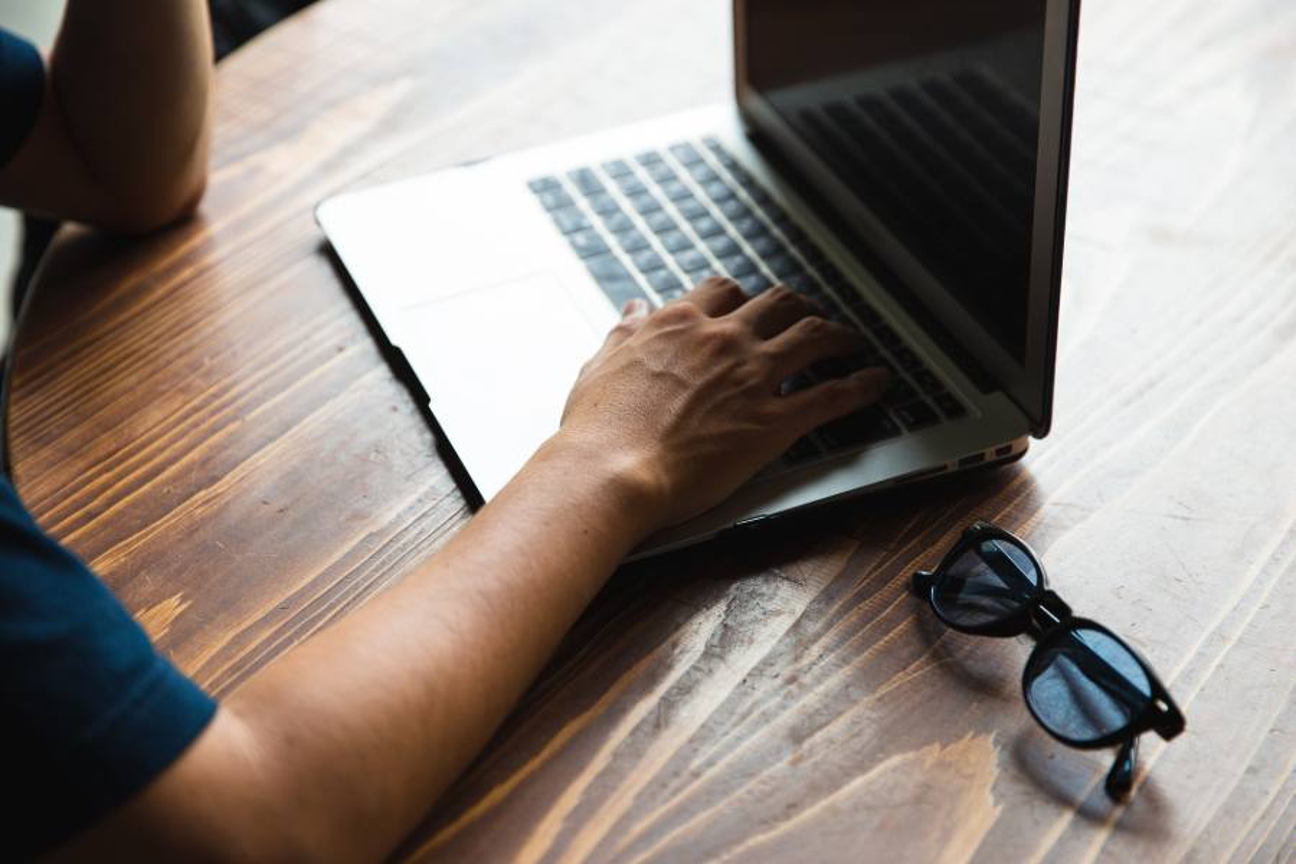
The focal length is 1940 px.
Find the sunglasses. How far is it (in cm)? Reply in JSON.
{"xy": [1063, 651], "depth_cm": 77.9}
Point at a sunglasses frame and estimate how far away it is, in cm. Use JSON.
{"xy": [1049, 637], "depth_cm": 78.4}
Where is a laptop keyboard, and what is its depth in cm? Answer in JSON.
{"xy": [738, 242], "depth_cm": 101.8}
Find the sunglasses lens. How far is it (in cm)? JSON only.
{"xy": [1086, 686], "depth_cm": 76.7}
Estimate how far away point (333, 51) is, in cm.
121.0
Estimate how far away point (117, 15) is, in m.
1.052
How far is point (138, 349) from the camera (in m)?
0.985
